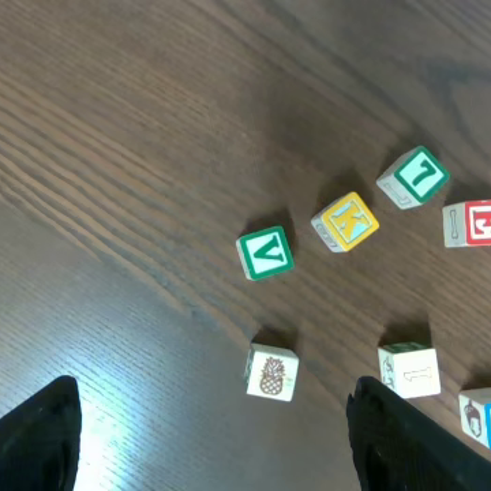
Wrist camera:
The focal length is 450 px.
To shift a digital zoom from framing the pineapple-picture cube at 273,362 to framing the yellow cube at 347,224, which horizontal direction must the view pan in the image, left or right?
Right.
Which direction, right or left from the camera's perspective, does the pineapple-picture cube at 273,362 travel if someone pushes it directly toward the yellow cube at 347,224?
Right.
